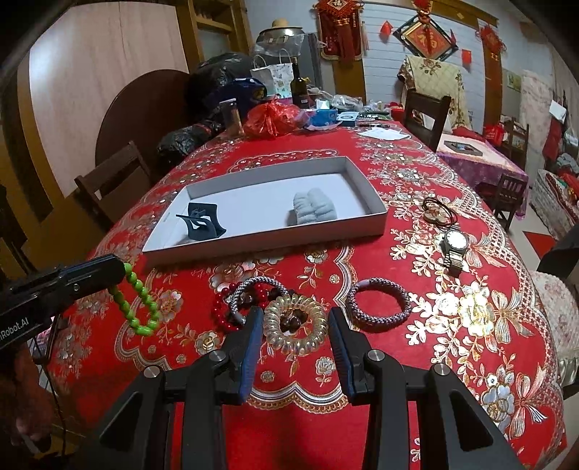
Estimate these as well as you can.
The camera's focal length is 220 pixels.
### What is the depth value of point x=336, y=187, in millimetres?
370 mm.

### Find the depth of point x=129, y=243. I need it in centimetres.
36.6 cm.

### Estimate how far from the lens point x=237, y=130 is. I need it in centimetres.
82.3 cm.

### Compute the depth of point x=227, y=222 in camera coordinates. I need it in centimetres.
34.1 cm.

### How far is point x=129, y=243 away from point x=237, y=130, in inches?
27.3 in.

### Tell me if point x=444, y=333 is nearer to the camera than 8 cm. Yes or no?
No.

